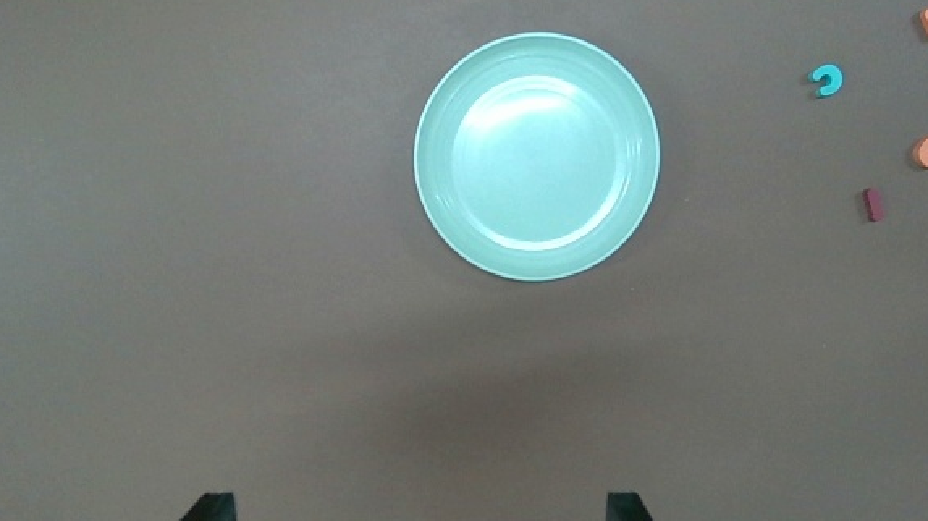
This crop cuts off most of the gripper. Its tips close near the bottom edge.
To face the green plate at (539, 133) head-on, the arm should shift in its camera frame up.
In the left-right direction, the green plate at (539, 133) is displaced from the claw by 0.073 m to the right.
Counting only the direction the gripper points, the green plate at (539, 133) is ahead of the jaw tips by 0.369 m.
